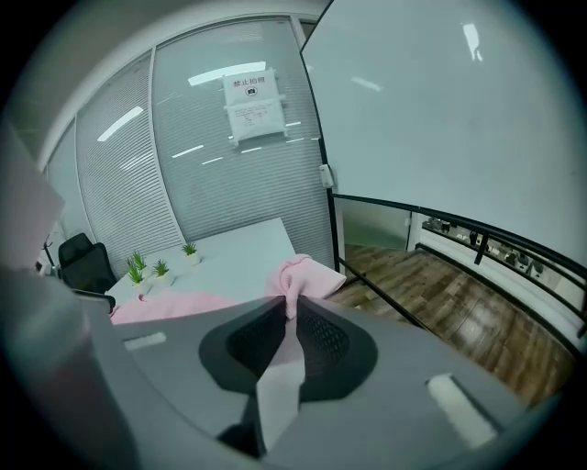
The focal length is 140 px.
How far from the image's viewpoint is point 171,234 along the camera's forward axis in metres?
0.792

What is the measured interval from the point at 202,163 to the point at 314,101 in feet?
2.417

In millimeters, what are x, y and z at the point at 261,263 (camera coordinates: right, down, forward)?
(-91, 98, 395)

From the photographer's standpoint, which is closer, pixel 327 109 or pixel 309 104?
pixel 327 109

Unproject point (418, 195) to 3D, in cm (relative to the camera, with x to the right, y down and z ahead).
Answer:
(36.0, -9.8, 31.1)

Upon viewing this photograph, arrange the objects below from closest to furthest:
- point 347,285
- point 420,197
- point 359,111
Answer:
point 420,197
point 359,111
point 347,285

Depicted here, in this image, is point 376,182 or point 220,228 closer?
point 376,182

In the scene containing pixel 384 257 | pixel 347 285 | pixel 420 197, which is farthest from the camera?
pixel 384 257

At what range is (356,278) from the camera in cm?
111.9

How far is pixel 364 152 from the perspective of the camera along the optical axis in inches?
17.61

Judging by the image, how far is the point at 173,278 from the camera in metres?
0.384

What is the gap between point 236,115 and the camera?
0.647m

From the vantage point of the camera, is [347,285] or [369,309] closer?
[369,309]

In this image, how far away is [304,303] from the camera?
94 millimetres

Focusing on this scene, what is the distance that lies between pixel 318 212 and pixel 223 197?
0.646 meters

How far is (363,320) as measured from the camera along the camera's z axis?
64mm

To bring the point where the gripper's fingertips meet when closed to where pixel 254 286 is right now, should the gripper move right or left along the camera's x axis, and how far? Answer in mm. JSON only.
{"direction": "left", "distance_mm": 84}

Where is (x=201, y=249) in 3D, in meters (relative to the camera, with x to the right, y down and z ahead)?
(-0.454, 0.094, 0.613)

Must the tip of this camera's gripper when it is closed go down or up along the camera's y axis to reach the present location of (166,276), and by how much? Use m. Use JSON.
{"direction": "down", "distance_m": 0.099}

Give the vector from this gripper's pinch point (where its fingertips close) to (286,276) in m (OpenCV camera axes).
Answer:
(0.001, -0.010, 0.019)

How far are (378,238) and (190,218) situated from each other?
1841 mm

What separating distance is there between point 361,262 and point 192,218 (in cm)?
159.7

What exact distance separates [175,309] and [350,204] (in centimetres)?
128.2

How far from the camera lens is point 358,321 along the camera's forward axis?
0.210 ft

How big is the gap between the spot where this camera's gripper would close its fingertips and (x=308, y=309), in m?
0.027

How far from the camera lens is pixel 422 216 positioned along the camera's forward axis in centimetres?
117.5

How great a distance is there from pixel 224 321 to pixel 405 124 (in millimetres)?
525
